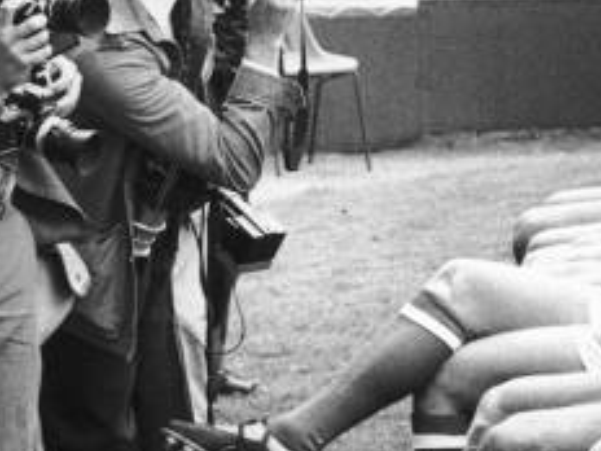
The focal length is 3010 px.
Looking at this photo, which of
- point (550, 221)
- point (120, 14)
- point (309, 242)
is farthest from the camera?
point (309, 242)

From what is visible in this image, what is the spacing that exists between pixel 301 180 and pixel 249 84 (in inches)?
291

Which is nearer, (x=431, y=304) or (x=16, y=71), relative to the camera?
(x=16, y=71)

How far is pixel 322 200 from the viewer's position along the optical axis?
1263cm

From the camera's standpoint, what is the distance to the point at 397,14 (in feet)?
51.3

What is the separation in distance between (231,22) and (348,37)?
855 cm

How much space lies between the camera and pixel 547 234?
8146 millimetres

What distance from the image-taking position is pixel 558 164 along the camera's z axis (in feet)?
44.8

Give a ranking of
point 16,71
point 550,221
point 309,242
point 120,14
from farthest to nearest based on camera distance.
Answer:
point 309,242, point 550,221, point 120,14, point 16,71

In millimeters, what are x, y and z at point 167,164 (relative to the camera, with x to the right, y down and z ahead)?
(-264, -121, 5995)

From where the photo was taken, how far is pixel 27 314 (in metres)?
5.11

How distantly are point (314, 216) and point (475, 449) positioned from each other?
20.3 ft

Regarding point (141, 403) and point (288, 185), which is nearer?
point (141, 403)

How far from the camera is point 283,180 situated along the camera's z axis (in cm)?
1347

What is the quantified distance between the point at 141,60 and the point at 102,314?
514 millimetres

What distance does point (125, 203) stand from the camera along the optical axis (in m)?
5.96

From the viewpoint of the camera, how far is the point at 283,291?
10343mm

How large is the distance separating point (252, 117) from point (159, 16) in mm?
289

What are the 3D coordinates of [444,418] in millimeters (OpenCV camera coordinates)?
(299, 402, 6267)

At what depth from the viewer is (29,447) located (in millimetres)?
5158

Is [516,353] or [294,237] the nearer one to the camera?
[516,353]

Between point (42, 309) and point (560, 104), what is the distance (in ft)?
34.6

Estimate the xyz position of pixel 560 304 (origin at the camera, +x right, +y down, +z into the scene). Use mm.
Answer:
(551, 167, 6369)
